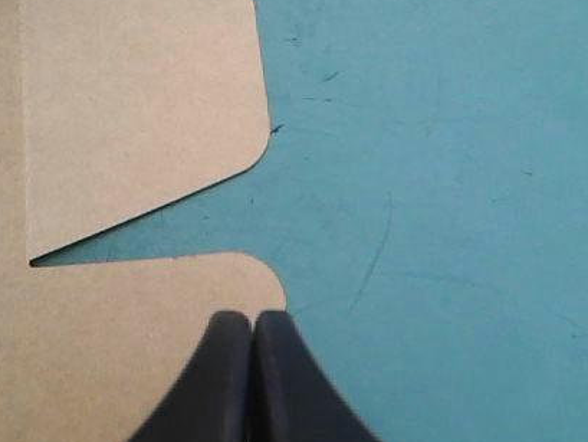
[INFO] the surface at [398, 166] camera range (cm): 28.8
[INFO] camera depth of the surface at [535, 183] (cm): 29.3
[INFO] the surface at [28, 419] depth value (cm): 24.3
